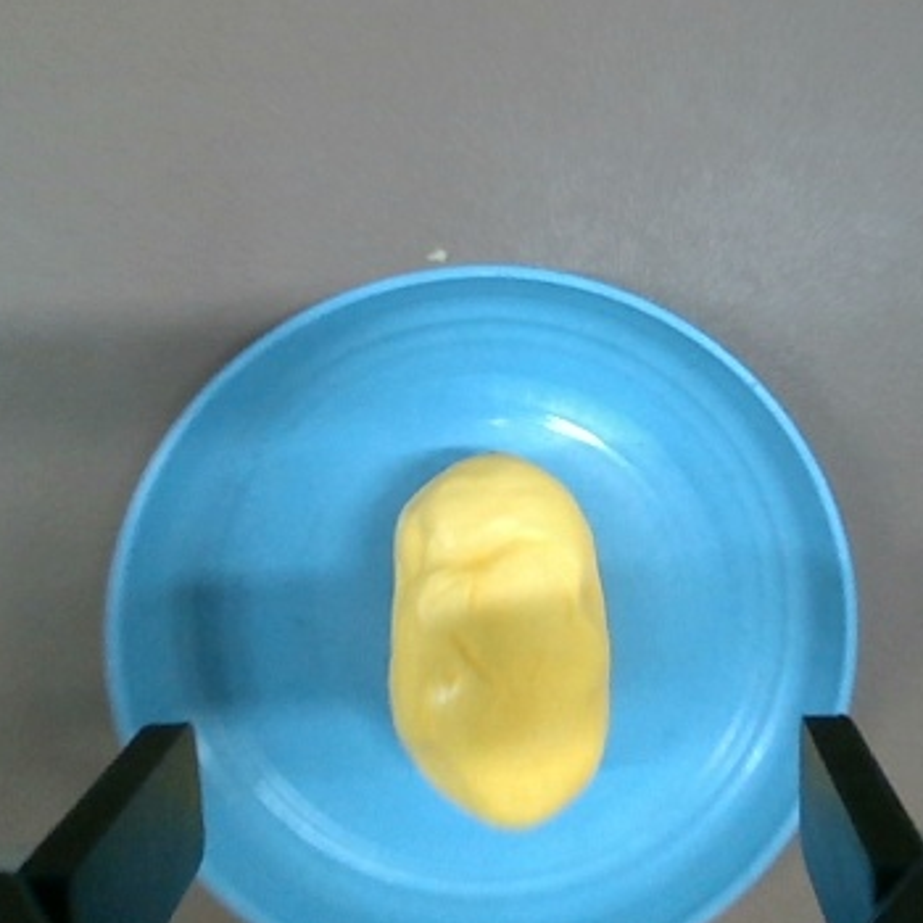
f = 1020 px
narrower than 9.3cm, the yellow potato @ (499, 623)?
Yes.
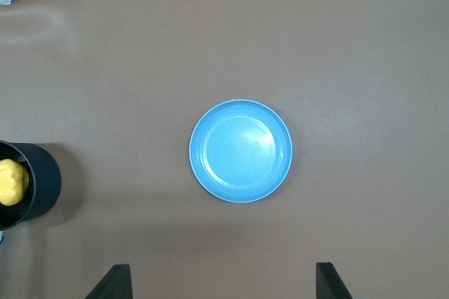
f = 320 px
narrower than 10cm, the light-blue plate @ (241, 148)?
No.
